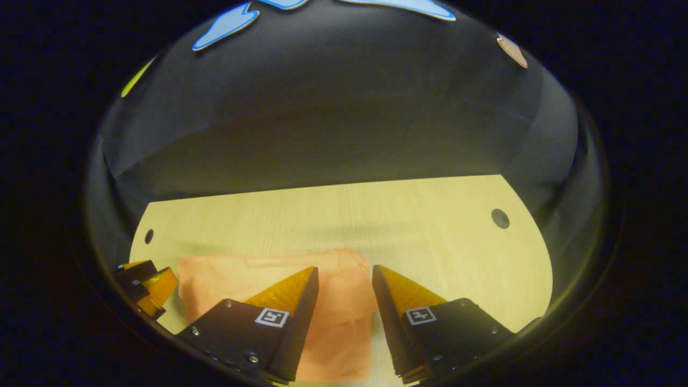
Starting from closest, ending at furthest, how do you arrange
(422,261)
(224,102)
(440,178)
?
(224,102) < (422,261) < (440,178)

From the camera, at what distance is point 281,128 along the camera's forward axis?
23.4 centimetres

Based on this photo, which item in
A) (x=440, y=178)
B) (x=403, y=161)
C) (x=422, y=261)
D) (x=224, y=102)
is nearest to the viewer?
(x=224, y=102)

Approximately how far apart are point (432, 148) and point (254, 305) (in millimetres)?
364

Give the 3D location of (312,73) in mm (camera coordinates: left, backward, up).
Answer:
(43, -165, 184)

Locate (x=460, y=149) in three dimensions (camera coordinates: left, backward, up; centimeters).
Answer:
(-24.8, -29.6, 11.7)

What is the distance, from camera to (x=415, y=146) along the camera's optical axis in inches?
11.40

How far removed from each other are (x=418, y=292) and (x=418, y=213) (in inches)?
10.08

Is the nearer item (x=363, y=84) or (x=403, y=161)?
(x=363, y=84)

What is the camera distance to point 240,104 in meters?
0.183

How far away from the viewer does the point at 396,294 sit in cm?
9.7

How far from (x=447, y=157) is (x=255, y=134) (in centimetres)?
37.8

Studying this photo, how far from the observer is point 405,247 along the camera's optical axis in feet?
0.893

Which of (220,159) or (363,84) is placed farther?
(220,159)

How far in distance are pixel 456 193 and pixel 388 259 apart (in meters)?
0.261

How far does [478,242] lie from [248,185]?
511 millimetres

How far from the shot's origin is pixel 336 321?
0.593ft

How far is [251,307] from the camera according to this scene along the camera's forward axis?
2.58 inches

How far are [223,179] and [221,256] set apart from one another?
0.186 meters

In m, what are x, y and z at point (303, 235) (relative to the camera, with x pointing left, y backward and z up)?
(0.076, -0.300, -0.078)

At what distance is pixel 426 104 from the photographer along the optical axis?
8.37 inches

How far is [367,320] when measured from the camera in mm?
181
